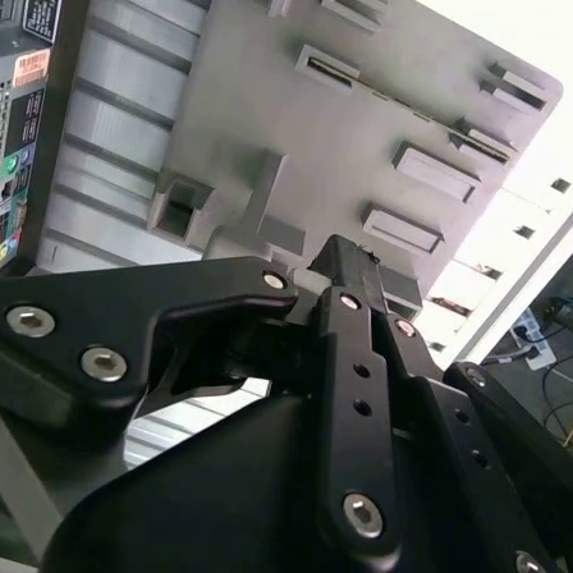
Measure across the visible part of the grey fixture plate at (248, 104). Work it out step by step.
Real span ~ 21.1 cm
Opposite edges: (183, 98), (514, 161)
Span in the image = sqrt((514 - 183)**2 + (161 - 98)**2) = 337 px
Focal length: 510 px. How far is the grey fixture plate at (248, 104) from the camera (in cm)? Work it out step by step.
Depth = focal length * real span / span in the image = 510 * 21.1 / 337 = 31.9 cm
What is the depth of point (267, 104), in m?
0.319
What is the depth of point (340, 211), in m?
0.354
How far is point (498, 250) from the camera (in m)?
0.375
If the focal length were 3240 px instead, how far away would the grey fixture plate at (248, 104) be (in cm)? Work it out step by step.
Depth = focal length * real span / span in the image = 3240 * 21.1 / 337 = 202.9 cm
